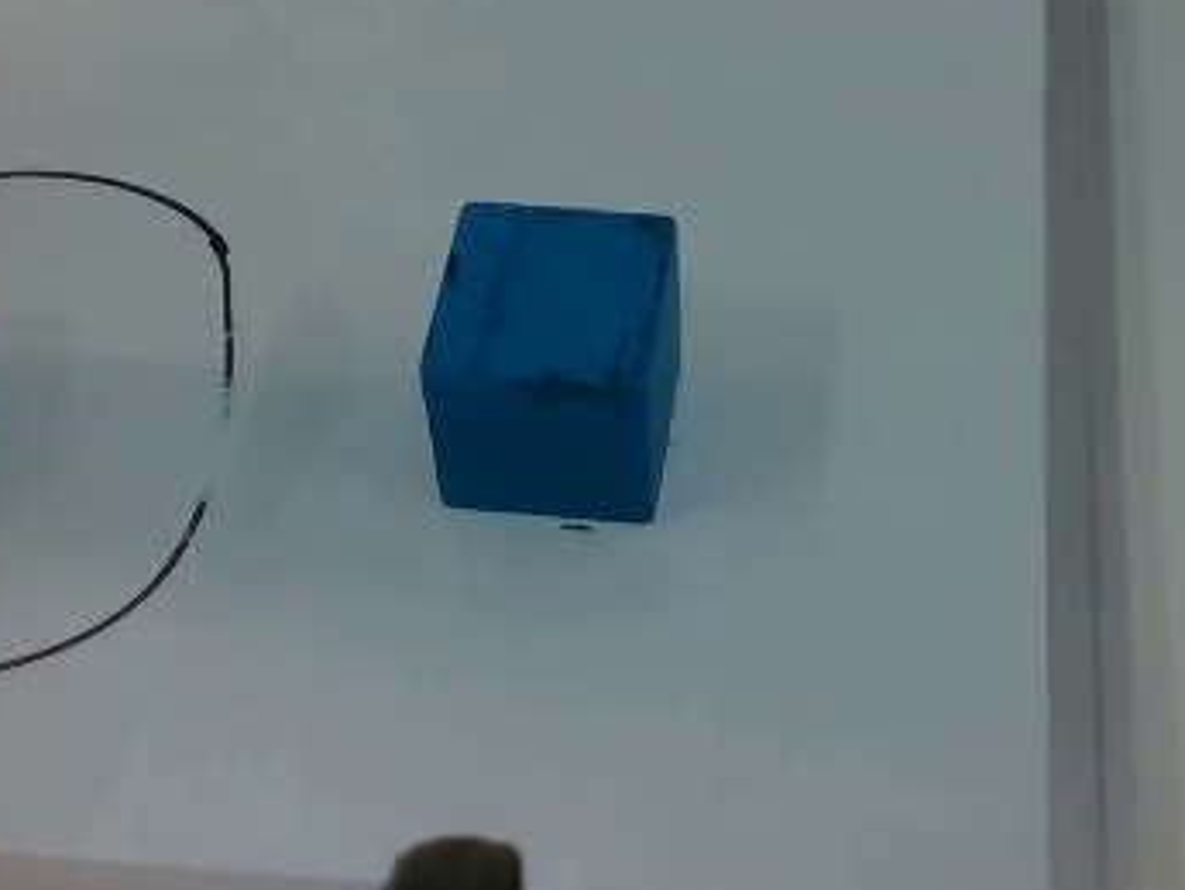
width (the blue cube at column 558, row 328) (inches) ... 2
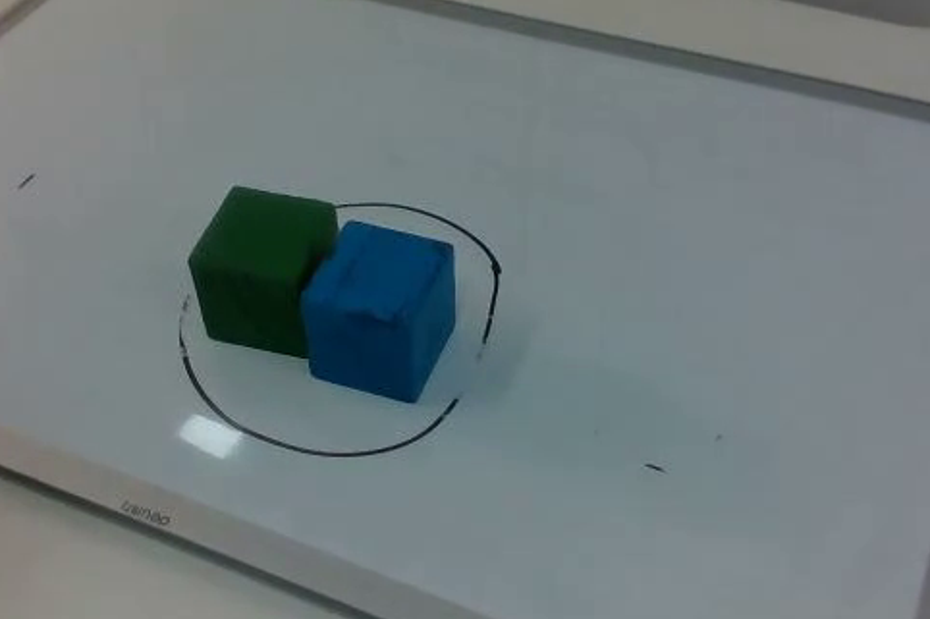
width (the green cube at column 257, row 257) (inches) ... 2
